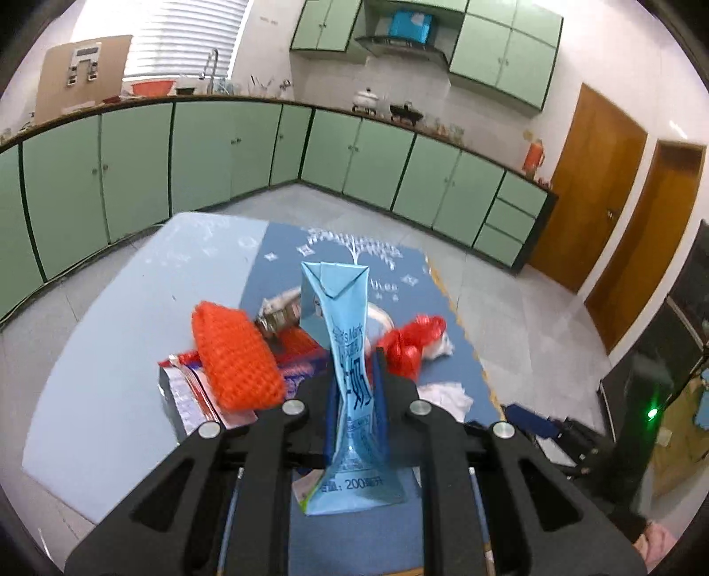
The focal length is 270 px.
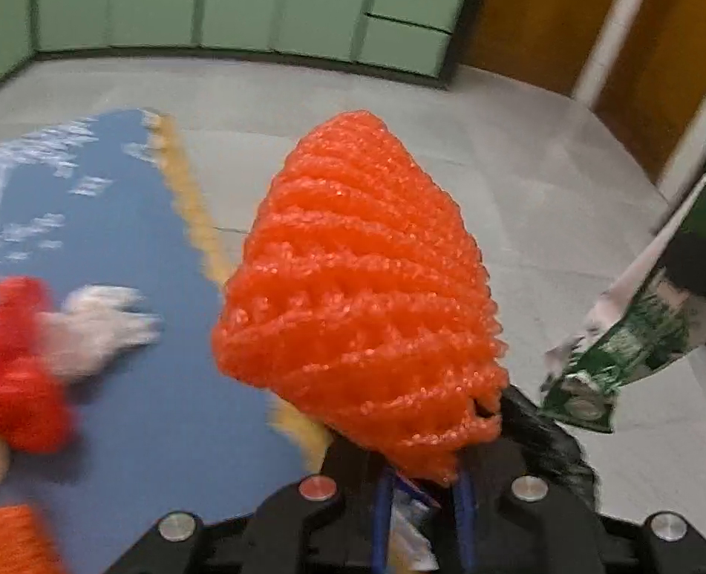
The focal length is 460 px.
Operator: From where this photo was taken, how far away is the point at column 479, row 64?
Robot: about 233.1 cm
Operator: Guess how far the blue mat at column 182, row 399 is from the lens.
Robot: about 21.5 cm
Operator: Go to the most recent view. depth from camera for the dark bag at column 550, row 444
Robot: about 45.0 cm
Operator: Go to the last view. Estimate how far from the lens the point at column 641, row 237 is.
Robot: about 139.3 cm
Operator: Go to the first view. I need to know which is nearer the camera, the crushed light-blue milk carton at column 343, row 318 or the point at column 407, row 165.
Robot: the crushed light-blue milk carton at column 343, row 318
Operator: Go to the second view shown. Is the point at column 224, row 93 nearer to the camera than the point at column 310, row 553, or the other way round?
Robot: the point at column 310, row 553
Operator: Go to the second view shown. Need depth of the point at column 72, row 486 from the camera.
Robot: about 16.9 cm
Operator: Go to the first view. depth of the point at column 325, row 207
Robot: about 206.8 cm
